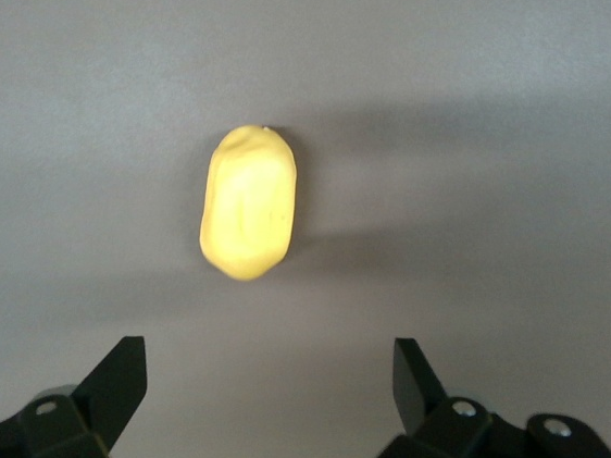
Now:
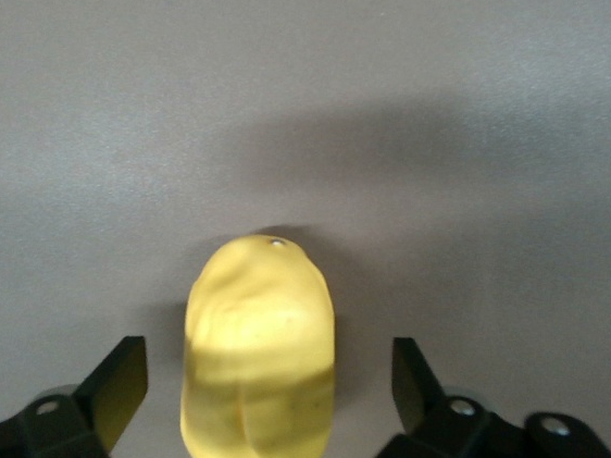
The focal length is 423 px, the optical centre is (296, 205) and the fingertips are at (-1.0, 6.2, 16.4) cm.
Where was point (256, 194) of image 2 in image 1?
[253, 104]
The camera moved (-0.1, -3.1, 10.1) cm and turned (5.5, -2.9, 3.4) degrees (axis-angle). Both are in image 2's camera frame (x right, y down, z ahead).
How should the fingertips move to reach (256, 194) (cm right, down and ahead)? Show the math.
Match in image 1: (253, 104)
Lens distortion: small
Without the rotation = (253, 104) rotated by (-5.5, 2.9, -3.4) degrees = (271, 148)
Disparity in y = 148 − 194 = -46 px
Pixels from centre = 148 − 205 = -57 px
Depth = (focal length × move down − pixels from centre × move ahead) / disparity = (423 × (-3.1) − (-57) × 10.1) / (-46) = (-1311.3 − (-575.7)) / (-46) = -735.6 / (-46) = 16.0 cm
Right of the camera = (x − centre x) × depth / focal length = (256 − 296) × 16.0 / 423 = -1.5 cm
Down from the camera = (y − centre y) × depth / focal length = (194 − 205) × 16.0 / 423 = -0.4 cm
From the fingertips = (right, down, depth) − fingertips = (-1.5, -0.4, 16.0) − (-1.0, 6.2, 16.4) = (-0.5, -6.6, -0.4) cm
Would the fingertips close on that exact spot? no
